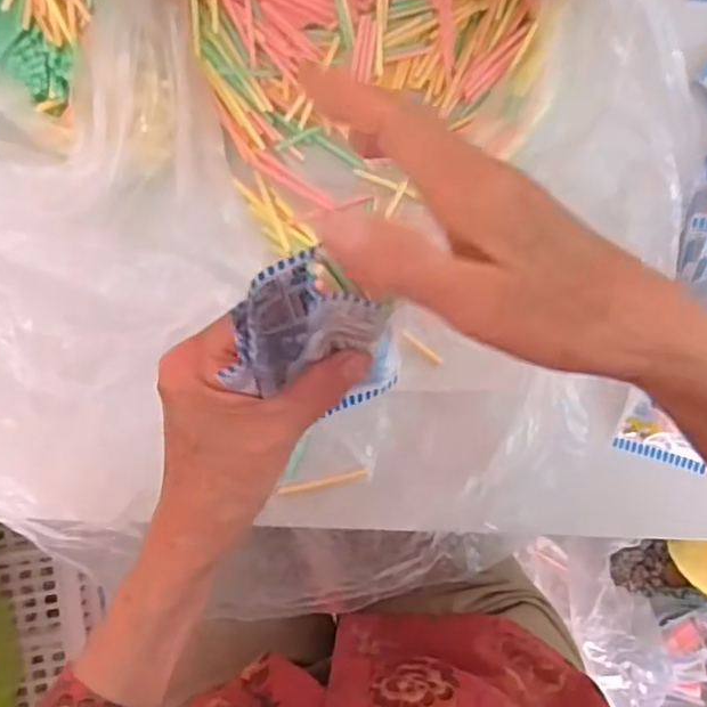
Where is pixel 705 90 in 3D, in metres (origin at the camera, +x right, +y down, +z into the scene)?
(0.233, -0.168, 0.500)

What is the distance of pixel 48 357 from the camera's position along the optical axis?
0.42 meters

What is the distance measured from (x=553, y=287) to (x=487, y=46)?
1.045 feet

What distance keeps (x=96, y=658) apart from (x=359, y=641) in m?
0.26

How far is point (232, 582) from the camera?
42.4 cm

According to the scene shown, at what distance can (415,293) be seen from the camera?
0.24 metres

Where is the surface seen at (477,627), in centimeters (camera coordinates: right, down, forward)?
(9.2, 20.4, 50.1)

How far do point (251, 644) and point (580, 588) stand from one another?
0.53m

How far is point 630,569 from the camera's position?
1.11m

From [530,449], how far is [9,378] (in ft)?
1.02

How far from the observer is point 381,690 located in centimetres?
42.5

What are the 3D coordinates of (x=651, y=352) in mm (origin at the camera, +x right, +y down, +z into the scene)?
(94, 1, 227)

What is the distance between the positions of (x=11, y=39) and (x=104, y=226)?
125 millimetres

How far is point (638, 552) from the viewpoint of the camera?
3.684ft

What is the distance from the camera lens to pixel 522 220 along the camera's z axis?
237 mm

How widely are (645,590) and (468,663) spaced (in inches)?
29.01

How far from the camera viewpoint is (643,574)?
1105 mm

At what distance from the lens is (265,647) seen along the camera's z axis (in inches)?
21.07
